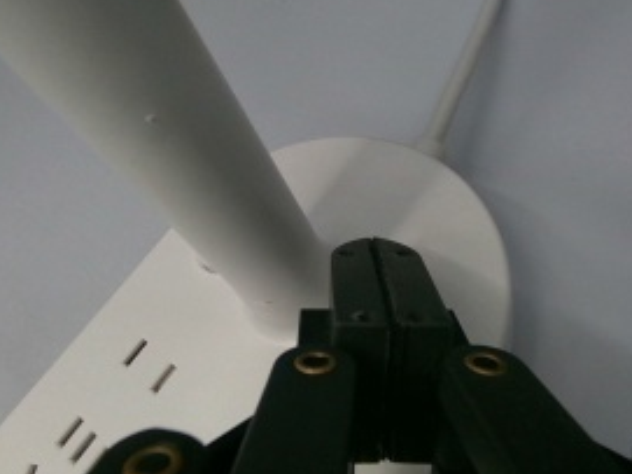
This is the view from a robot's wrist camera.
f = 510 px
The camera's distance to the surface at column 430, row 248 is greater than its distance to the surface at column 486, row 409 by 62 mm.
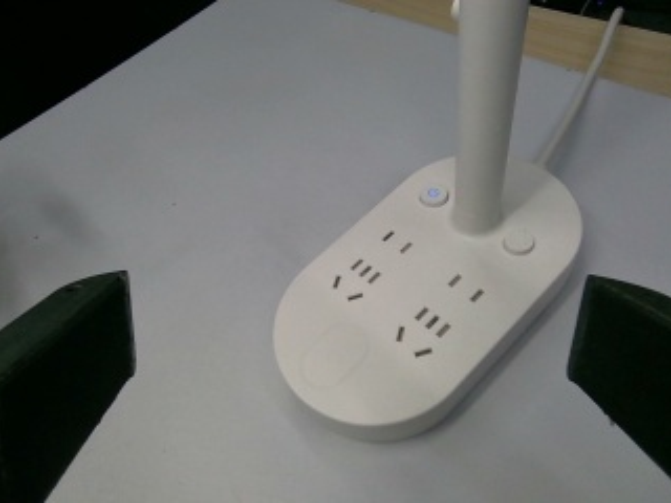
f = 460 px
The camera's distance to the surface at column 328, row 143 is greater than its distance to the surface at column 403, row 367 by 140 mm.
